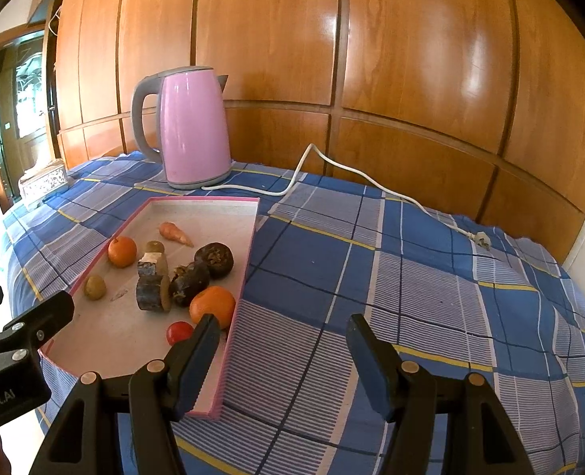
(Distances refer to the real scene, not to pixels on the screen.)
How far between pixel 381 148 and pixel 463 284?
1.038 feet

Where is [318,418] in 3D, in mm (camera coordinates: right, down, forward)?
(21, 132, 145)

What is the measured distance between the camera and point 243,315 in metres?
0.222

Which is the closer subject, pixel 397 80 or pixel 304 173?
pixel 397 80

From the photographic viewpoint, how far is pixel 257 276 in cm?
26.9

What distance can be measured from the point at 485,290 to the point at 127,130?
3.498 ft

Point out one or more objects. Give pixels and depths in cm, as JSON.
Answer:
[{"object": "plug", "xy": [483, 242], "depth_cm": 34.8}, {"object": "tomato", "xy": [179, 331], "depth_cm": 17.1}, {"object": "tray", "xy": [108, 332], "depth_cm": 17.6}]

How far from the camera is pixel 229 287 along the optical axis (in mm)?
243

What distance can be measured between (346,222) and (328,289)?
15.1 cm

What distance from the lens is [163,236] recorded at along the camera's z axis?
29.8 centimetres

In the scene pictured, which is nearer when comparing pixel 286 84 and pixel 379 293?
pixel 379 293

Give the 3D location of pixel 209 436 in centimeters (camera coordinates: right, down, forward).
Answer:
(-5.7, 13.9, 12.3)

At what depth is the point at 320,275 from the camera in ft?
0.923

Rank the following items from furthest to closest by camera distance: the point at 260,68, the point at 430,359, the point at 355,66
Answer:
the point at 260,68 → the point at 355,66 → the point at 430,359

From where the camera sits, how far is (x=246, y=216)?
14.05 inches

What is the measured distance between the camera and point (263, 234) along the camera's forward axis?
1.100ft

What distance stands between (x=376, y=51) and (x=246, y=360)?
54.2cm

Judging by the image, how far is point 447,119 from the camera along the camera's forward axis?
0.381m
